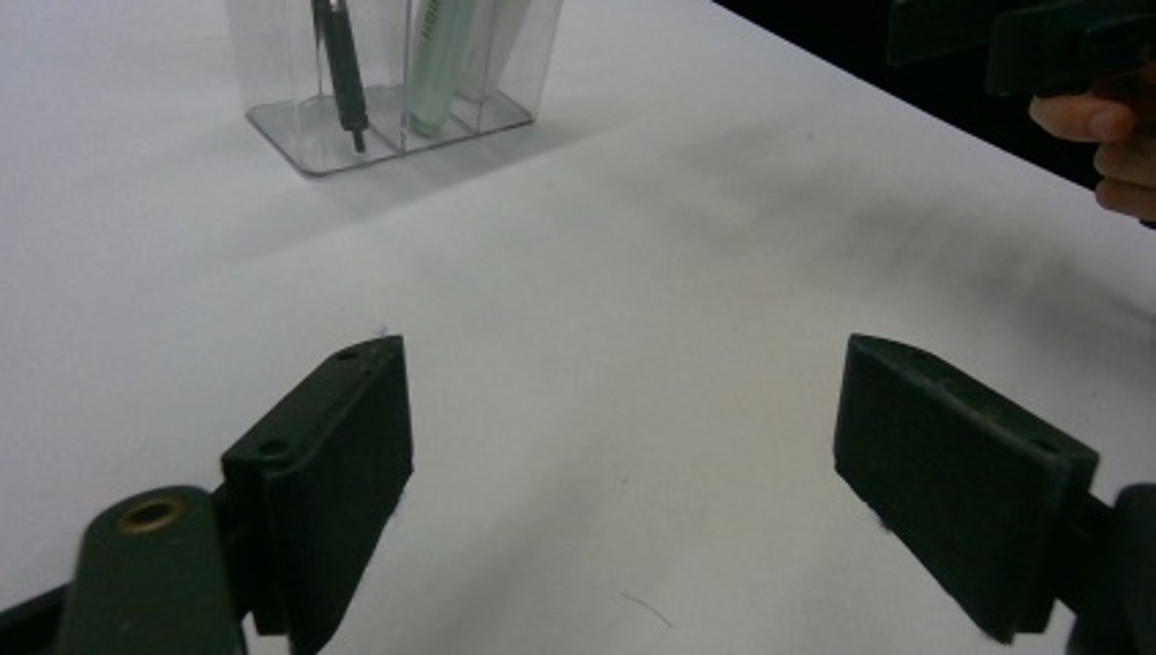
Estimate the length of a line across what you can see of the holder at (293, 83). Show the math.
Real size ≈ 13.1 cm
Opposite edges: (241, 88), (541, 88)
Apparent size = 541 − 241 = 300 px
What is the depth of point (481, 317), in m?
0.205
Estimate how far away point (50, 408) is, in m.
0.148
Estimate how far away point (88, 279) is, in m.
0.177
